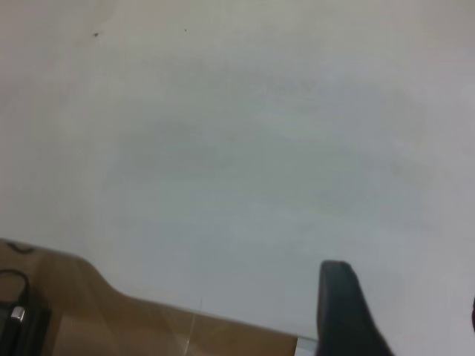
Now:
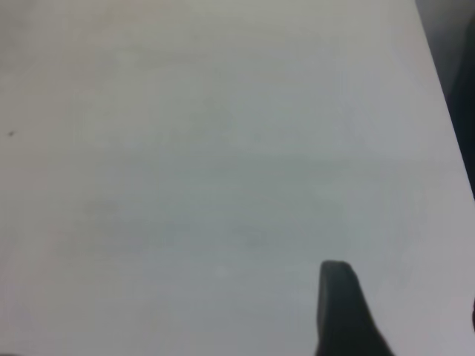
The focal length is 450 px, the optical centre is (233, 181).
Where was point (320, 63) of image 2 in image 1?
[435, 10]
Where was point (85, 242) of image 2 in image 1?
[158, 164]
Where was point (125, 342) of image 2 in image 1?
[185, 269]
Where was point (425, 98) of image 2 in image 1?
out of view
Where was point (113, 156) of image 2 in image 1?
[195, 80]
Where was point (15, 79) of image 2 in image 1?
out of view
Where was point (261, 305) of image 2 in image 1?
[324, 260]
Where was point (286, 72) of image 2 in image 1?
[395, 15]
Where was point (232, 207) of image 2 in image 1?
[310, 155]
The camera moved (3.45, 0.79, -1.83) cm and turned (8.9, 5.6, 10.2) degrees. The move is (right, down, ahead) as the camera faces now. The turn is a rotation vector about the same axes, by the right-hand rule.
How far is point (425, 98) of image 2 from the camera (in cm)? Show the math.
Same point in image 1: out of view, so can't triangulate
Depth by eye ≈ 55.7 cm
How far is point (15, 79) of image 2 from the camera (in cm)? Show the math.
Same point in image 1: out of view, so can't triangulate
Depth by eye ≈ 57.4 cm
